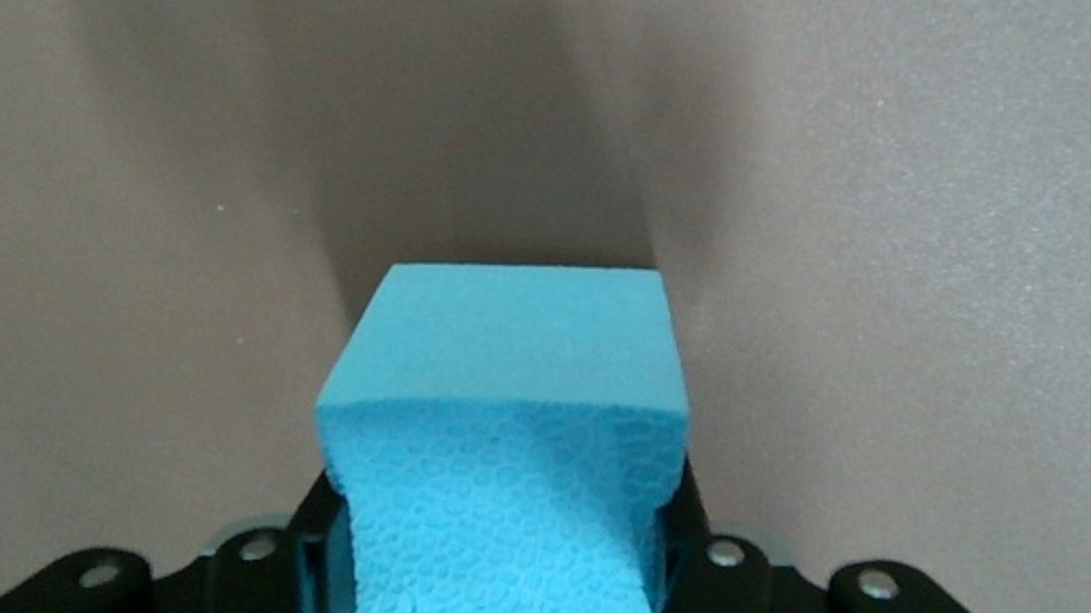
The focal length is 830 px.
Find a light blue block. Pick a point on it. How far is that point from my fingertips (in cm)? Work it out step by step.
Where the fingertips would meet: pixel (514, 505), depth ~ 16.4 cm
Light blue block: pixel (504, 402), depth ~ 12.3 cm
Forward = object depth - fingertip depth = 12.3 - 16.4 = -4.1 cm
Right of the fingertips ~ 0.1 cm
Down from the fingertips ~ -3.1 cm
Straight-line distance = sqrt(forward**2 + right**2 + down**2) = sqrt((-4.1)**2 + 0.1**2 + (-3.1)**2) = 5.1 cm
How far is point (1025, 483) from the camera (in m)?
0.183
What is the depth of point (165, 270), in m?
0.204
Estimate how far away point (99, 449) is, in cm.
22.8
